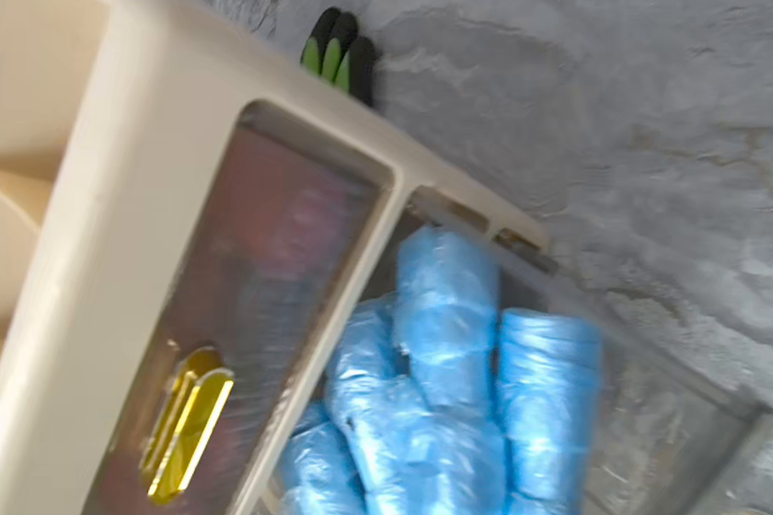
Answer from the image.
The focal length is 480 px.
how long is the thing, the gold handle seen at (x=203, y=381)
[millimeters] My estimate is 48 mm.
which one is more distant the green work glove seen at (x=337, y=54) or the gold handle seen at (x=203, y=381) Probably the green work glove.
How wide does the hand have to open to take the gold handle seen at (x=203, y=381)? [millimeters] Around 16 mm, I'd say.
